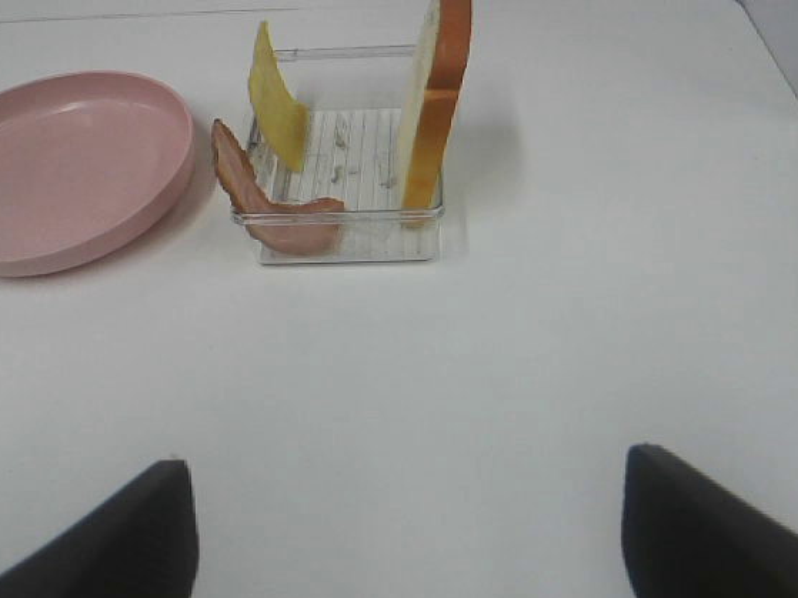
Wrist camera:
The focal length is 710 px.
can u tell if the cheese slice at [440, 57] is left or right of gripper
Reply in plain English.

Aligning the TCP with the cheese slice at [440, 57] requires a shift to the right.

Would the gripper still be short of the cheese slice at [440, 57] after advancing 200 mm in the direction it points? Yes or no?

yes

